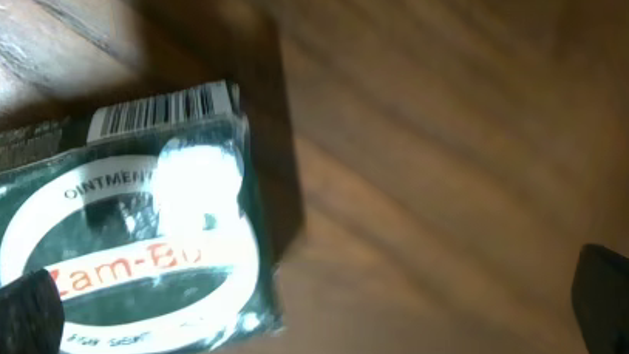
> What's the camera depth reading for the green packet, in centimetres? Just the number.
10.4
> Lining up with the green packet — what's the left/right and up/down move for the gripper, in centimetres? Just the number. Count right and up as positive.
[-4.1, 1.3]
